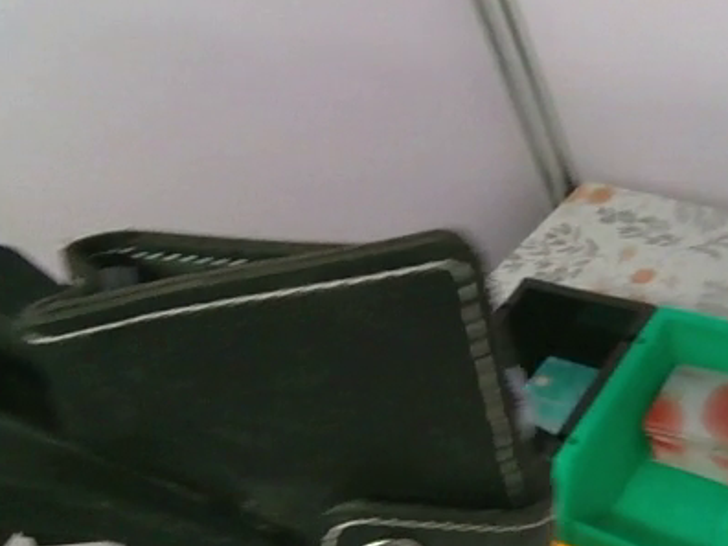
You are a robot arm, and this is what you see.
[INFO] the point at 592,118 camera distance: 0.758 m
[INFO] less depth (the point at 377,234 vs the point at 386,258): The point at 386,258
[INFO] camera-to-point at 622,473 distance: 0.510 m
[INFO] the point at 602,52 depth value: 0.691 m
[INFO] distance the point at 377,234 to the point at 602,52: 0.258 m
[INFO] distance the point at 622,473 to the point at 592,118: 0.382 m
